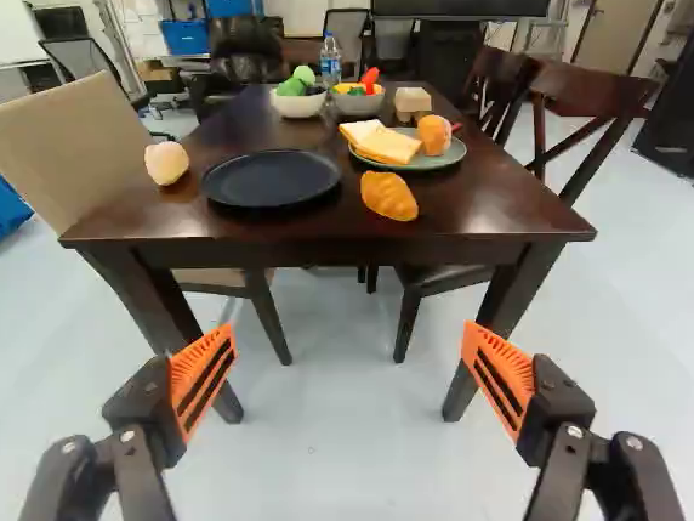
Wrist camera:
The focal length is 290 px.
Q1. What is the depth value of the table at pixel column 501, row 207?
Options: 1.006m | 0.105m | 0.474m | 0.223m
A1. 0.474m

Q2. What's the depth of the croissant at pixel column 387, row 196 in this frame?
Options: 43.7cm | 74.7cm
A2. 43.7cm

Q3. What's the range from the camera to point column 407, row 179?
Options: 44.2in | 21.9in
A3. 21.9in

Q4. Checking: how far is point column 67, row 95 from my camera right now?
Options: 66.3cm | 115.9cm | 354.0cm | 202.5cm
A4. 66.3cm

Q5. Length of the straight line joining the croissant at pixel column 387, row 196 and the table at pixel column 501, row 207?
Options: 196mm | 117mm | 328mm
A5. 196mm

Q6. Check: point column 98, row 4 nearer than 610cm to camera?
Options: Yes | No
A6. Yes

